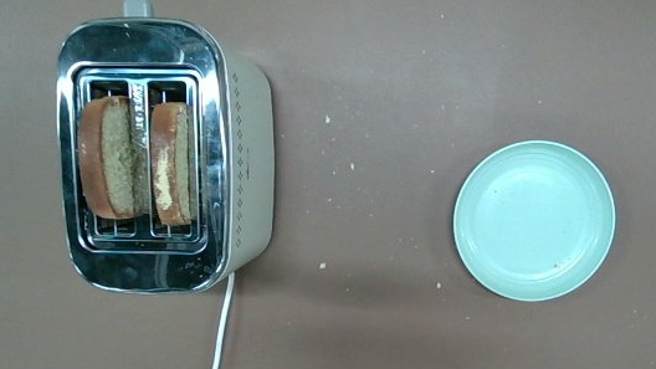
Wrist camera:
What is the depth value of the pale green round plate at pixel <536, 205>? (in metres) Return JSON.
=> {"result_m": 0.603}
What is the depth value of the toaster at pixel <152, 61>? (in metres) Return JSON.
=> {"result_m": 0.416}
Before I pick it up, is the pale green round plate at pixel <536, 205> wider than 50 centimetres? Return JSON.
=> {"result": false}
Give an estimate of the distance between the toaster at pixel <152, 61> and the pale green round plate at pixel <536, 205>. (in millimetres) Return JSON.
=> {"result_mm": 449}
